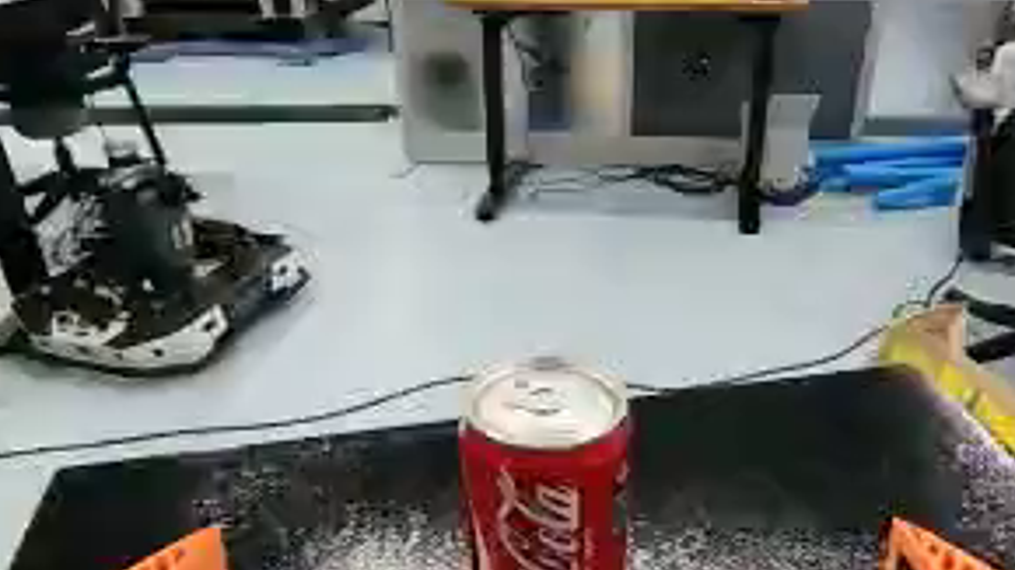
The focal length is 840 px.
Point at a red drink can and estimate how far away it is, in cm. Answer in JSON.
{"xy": [551, 515], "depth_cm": 26.7}
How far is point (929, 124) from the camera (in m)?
3.052
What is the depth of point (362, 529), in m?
0.377
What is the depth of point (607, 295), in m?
2.313
